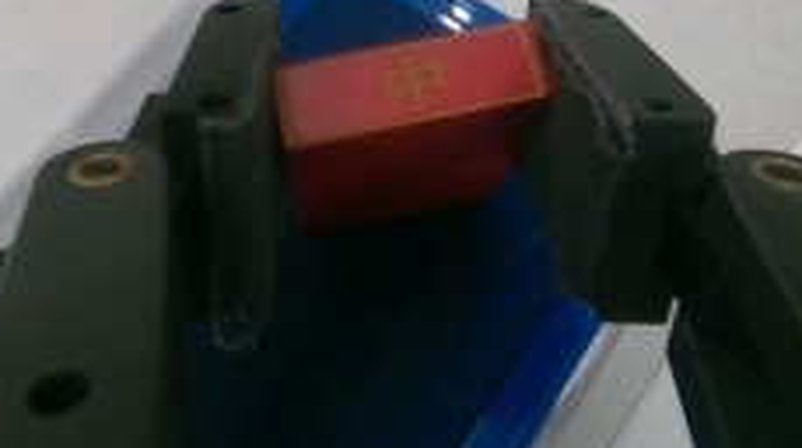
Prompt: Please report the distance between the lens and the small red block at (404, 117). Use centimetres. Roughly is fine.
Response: 10 centimetres.

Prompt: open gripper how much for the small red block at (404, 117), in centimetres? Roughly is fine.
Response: 4 centimetres.

